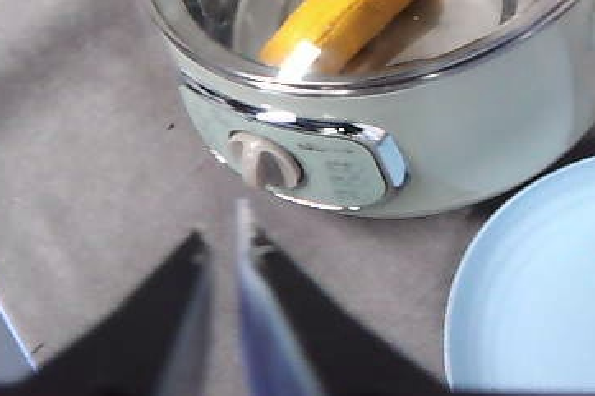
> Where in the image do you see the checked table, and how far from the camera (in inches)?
Not in the image.
